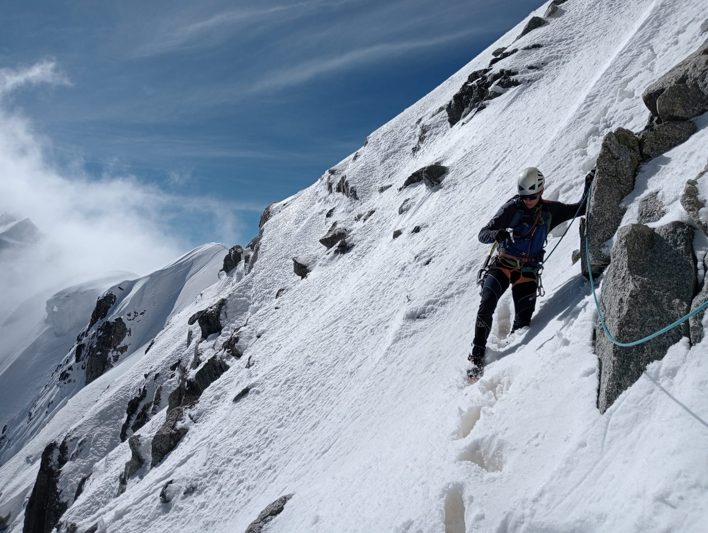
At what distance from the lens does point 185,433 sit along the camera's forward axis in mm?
16188

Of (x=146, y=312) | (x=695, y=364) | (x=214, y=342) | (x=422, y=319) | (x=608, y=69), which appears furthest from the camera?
(x=146, y=312)

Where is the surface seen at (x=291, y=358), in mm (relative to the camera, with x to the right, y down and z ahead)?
(-2128, 3135, 14594)

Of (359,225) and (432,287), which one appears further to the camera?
(359,225)

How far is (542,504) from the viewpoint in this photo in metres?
3.65

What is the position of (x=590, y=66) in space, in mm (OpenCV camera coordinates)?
(8604, -7254, 15594)

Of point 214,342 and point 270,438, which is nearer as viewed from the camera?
point 270,438

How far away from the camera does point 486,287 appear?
662cm

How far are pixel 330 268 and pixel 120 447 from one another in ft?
52.3

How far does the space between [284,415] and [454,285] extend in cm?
584

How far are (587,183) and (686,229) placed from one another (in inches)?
99.3

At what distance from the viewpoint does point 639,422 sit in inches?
138

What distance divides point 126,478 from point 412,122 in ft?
91.3

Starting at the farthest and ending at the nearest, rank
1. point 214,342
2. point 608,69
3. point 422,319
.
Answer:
point 214,342 → point 608,69 → point 422,319

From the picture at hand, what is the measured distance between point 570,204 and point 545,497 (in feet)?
15.7

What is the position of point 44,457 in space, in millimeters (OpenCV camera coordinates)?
(-25149, 15456, 34844)

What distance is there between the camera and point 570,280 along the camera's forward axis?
6.40 meters

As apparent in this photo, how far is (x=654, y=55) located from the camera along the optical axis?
36.3 feet

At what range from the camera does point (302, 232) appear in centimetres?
3152

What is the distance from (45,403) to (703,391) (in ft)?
283

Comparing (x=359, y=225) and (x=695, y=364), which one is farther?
(x=359, y=225)

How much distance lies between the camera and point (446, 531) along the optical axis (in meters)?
4.33

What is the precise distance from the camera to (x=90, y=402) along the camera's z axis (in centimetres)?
4291
